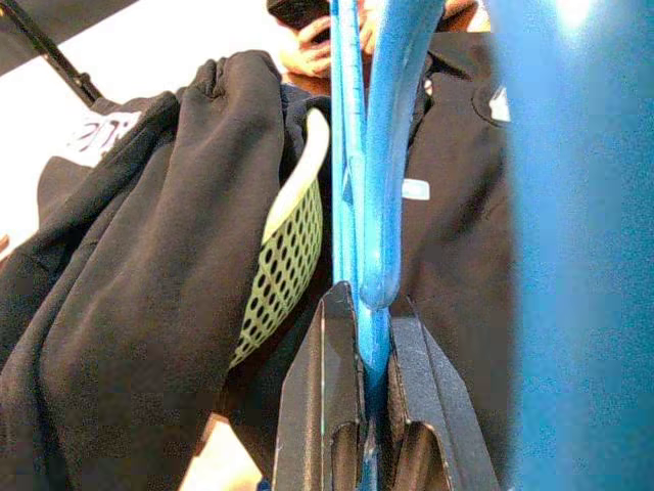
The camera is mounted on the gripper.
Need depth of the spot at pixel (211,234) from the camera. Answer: I'd say 19.7 centimetres.
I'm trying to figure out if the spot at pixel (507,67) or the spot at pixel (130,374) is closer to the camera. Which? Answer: That's the spot at pixel (507,67).
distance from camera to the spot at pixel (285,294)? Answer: Looks like 24.2 centimetres.
